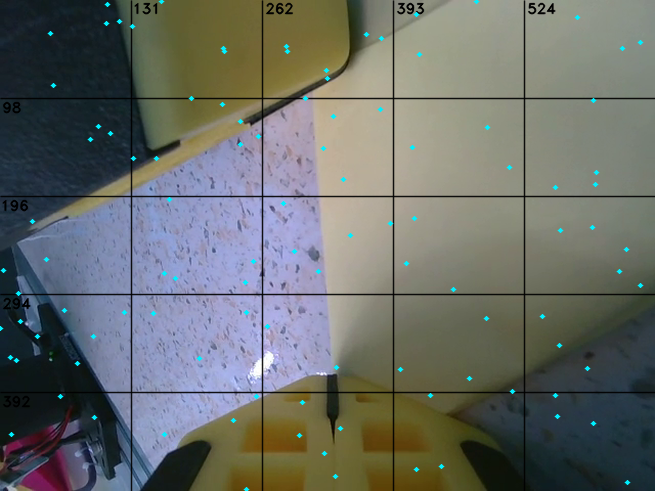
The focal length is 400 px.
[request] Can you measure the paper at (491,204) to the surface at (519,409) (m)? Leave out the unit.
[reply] 0.033
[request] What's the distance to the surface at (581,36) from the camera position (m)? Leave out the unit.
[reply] 0.048
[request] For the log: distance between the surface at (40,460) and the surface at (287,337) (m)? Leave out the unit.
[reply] 0.365
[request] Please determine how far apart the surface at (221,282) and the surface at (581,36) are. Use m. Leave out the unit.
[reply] 0.109
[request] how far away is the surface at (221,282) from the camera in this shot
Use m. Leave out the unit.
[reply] 0.128
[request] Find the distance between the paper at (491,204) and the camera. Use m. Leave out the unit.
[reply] 0.060
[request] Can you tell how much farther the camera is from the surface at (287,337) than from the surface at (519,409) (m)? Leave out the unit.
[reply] 0.044
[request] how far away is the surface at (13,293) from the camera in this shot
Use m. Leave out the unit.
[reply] 0.556
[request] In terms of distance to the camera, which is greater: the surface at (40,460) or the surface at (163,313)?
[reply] surface at (40,460)
